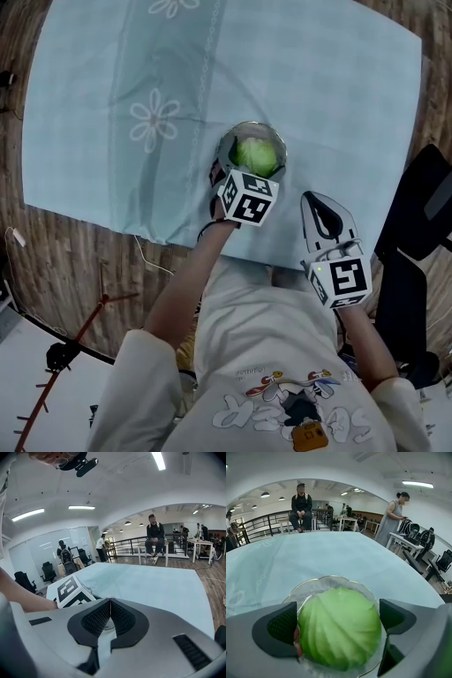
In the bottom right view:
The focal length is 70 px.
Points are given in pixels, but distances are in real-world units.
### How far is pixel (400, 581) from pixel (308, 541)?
41.4 centimeters

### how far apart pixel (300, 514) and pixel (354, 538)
167.1 centimeters

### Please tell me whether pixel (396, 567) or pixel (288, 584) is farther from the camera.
pixel (396, 567)

